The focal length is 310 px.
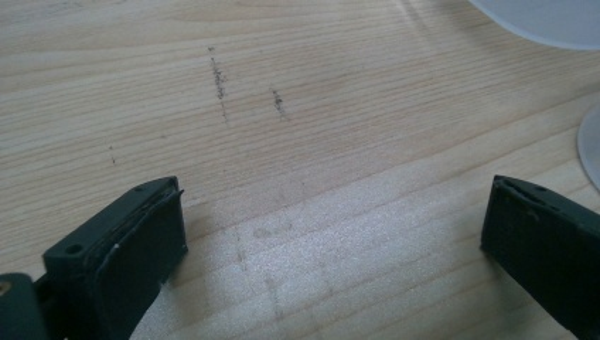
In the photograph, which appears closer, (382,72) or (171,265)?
(171,265)

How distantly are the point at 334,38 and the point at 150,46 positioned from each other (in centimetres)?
8.4

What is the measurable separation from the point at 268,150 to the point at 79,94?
0.276ft

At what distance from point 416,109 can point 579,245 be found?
76 millimetres

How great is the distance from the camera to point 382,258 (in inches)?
3.88

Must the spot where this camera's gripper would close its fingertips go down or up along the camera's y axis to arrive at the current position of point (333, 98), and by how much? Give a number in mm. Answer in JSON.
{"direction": "up", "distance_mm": 37}

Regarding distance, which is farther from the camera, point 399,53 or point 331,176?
point 399,53

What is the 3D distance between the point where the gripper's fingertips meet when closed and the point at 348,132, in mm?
25

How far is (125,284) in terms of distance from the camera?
64 mm

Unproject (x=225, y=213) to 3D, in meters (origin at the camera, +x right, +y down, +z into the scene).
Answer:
(-0.026, 0.015, 0.105)

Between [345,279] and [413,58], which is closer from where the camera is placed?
[345,279]

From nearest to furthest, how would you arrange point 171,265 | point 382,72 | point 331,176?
point 171,265 < point 331,176 < point 382,72

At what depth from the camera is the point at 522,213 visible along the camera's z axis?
0.237 ft

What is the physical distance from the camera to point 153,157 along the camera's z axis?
0.375 feet

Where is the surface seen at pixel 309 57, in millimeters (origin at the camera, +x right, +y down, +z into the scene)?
(4, -50, 136)

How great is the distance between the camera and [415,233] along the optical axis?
102 mm

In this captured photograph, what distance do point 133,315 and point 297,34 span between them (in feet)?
0.41

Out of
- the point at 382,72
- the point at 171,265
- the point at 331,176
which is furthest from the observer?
the point at 382,72

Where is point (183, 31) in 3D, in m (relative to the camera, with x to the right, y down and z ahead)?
(-0.055, -0.065, 0.142)

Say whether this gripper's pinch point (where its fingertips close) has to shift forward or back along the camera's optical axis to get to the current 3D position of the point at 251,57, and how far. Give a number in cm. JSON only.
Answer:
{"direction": "forward", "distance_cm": 2.2}

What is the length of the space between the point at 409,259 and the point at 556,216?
4.3 cm

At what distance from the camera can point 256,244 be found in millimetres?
101

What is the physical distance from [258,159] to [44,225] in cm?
7.5

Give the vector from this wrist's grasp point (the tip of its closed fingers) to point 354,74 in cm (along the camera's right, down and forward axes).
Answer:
(1.4, -4.9, 1.9)

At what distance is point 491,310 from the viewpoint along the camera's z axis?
9.2 centimetres

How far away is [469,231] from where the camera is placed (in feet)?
0.34

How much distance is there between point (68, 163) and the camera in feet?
0.37
